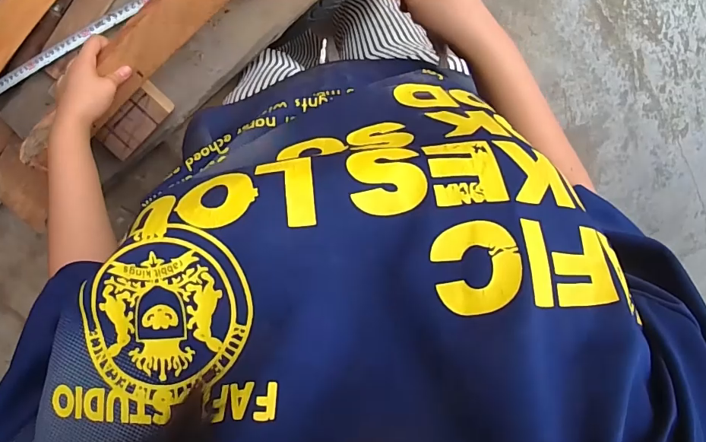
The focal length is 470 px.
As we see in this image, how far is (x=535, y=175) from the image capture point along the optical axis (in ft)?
0.710

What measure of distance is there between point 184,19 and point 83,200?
252 mm

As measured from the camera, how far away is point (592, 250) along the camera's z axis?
20.1 centimetres

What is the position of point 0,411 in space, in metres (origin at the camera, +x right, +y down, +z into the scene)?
(-0.195, 0.126, 0.203)

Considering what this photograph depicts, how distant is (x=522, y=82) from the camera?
35.7cm

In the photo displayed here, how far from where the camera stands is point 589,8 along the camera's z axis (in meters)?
1.318

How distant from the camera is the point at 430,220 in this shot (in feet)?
0.660

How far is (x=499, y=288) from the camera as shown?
182mm

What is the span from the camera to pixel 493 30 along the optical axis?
1.173ft

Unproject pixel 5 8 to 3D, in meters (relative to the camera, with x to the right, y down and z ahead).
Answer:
(-0.447, -0.270, 0.438)

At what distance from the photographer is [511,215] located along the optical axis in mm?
199

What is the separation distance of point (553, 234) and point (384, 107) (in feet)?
0.452

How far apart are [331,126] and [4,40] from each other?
0.506 m

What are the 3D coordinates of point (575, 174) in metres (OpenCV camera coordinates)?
(0.196, -0.031, 0.374)

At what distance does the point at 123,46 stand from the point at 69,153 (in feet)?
0.514

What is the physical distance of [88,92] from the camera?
0.441m
